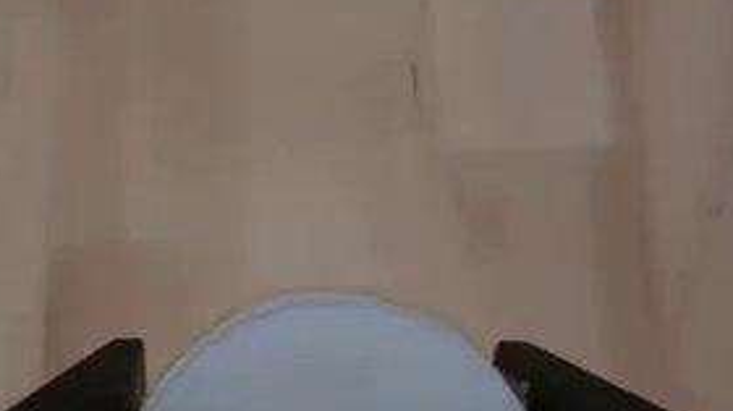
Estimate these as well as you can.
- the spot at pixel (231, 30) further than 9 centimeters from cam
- yes
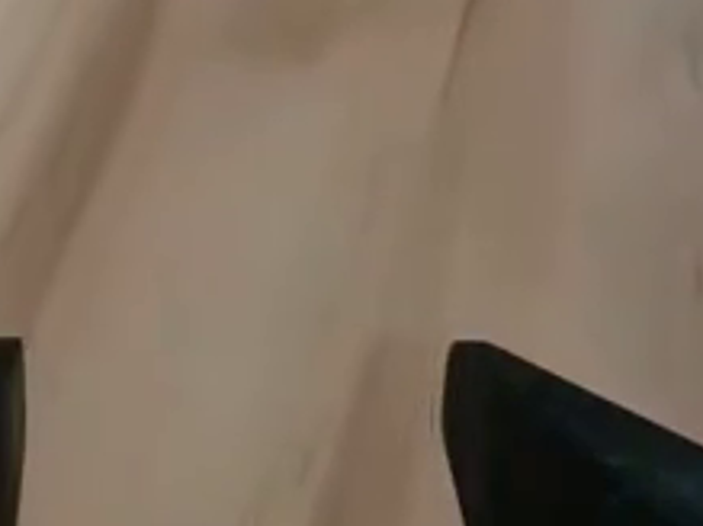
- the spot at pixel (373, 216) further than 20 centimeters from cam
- yes
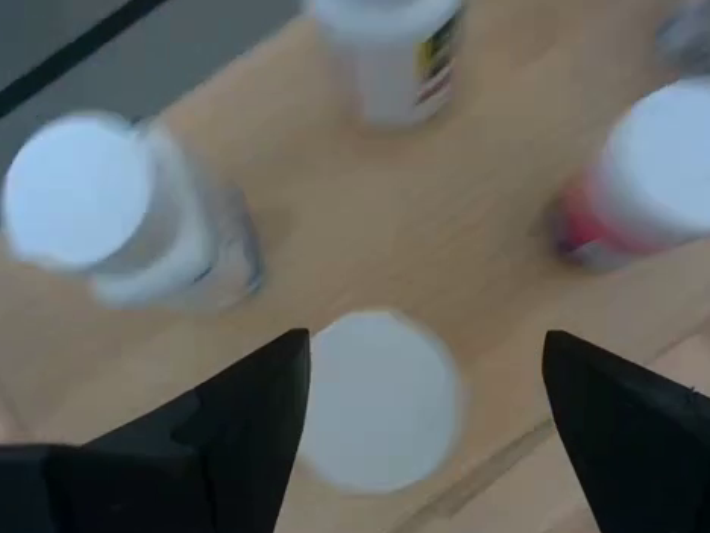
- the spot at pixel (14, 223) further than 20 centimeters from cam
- no
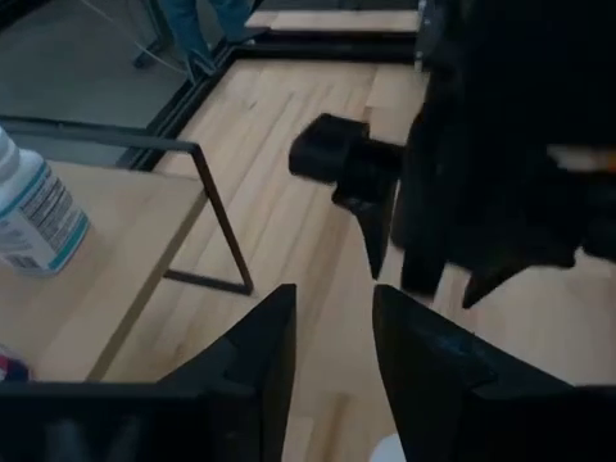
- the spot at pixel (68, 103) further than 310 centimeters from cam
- no
